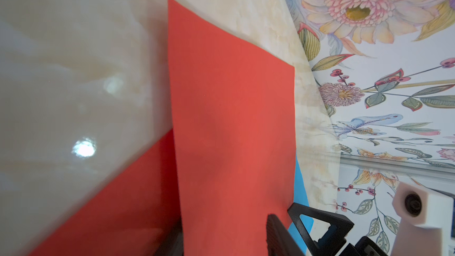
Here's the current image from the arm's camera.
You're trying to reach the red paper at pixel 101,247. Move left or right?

left

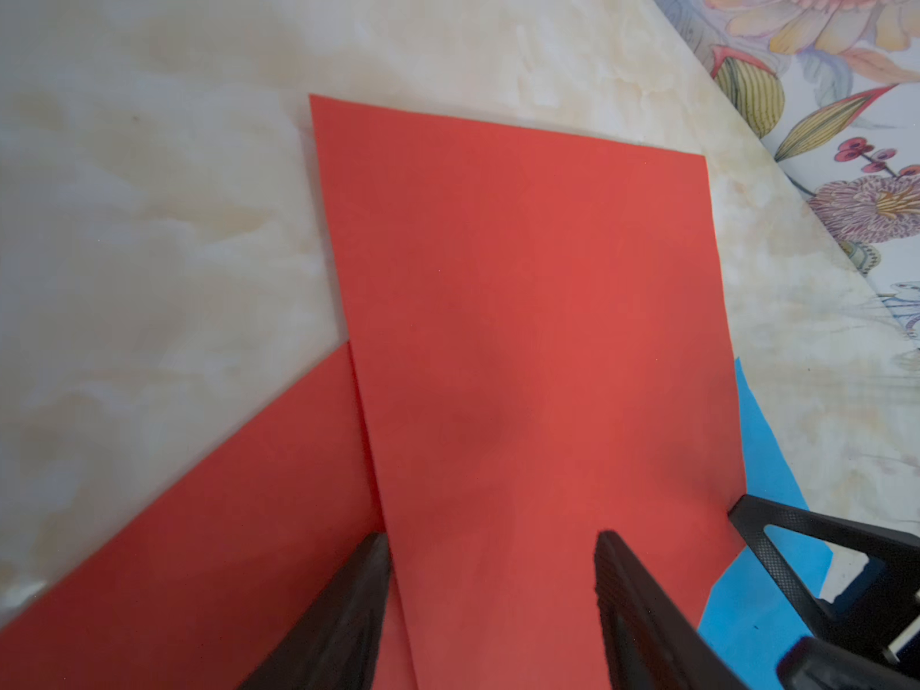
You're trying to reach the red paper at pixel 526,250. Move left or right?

right

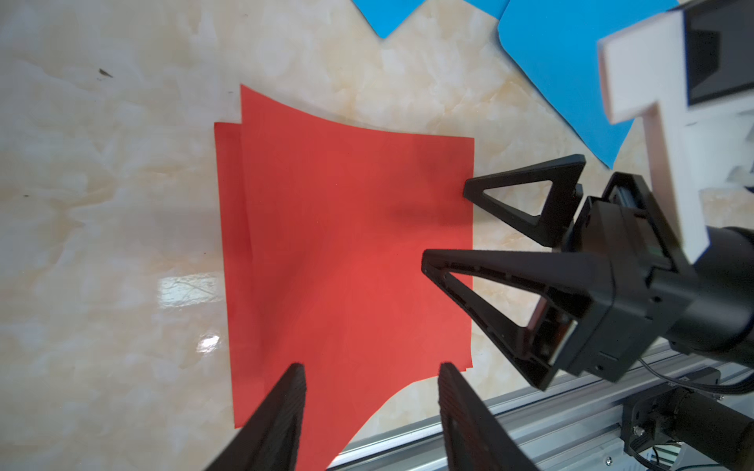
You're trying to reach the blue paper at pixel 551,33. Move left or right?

right

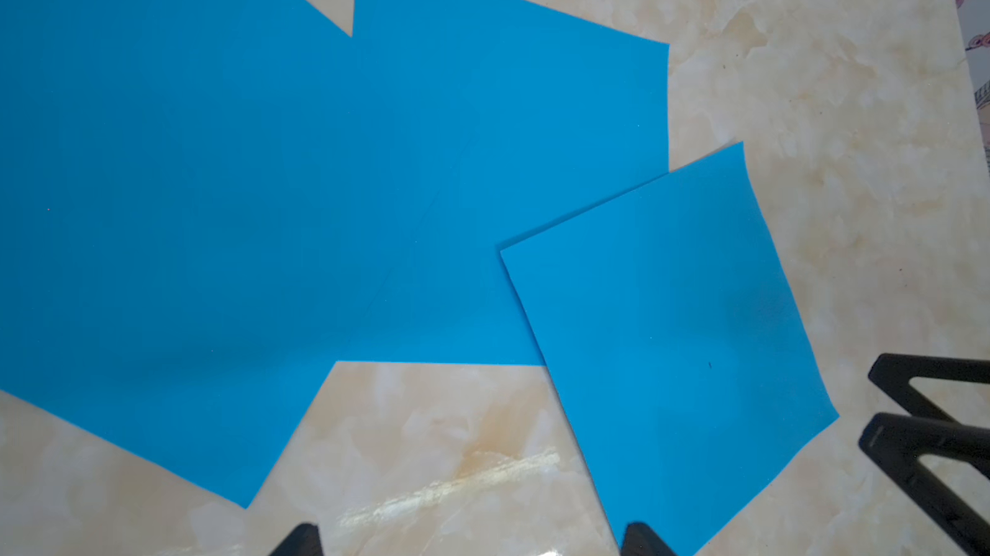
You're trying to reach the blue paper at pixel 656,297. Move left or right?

right

